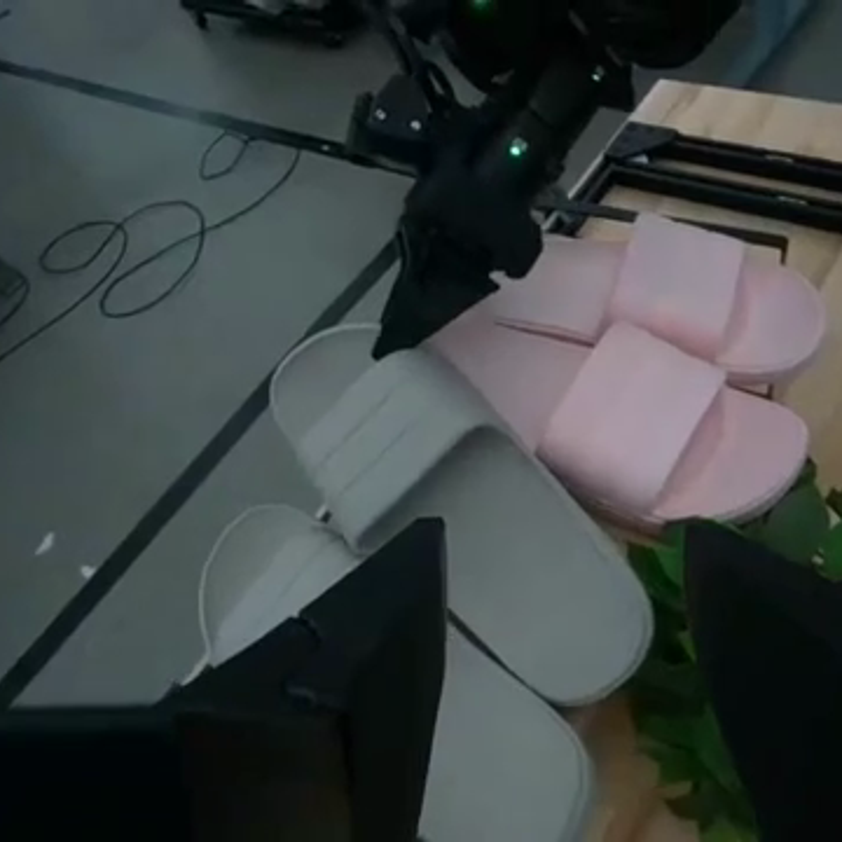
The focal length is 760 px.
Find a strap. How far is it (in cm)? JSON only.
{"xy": [646, 389], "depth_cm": 41.8}
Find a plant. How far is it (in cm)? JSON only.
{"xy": [812, 527], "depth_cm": 38.1}
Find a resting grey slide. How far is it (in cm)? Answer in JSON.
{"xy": [408, 452], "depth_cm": 40.3}
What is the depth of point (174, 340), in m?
2.169
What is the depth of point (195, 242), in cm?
242.7
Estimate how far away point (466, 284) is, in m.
0.400
